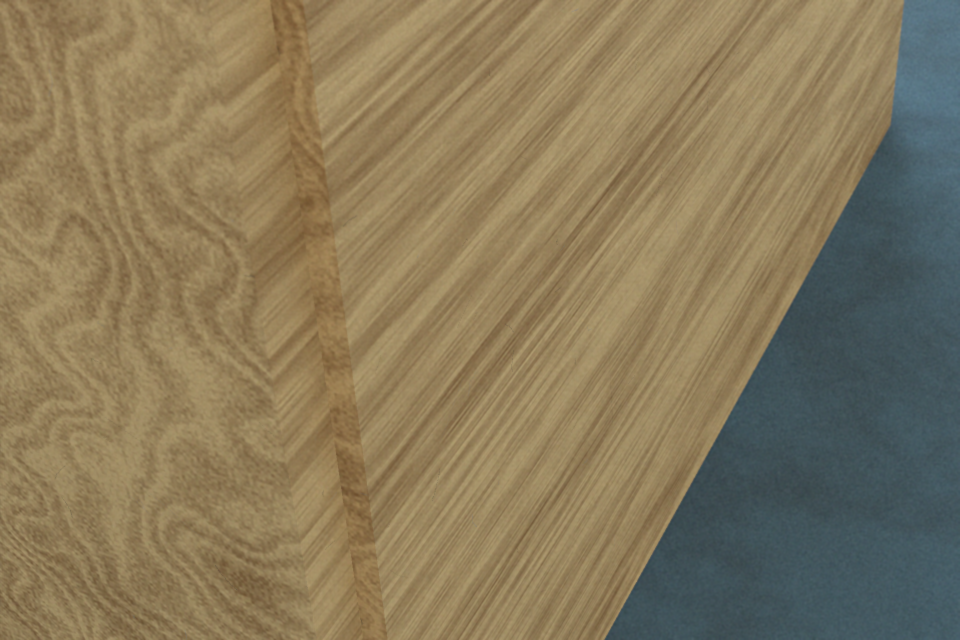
Seen from the camera, the spot at (215, 486) lies at a depth of 16.8 cm.
The actual distance between the spot at (588, 483) and the spot at (651, 518) is close to 4.1 cm.
In camera coordinates, the spot at (867, 34) has a depth of 35.4 cm.
Depth comparison of the spot at (588, 483) and the spot at (62, 616): the farther is the spot at (588, 483).
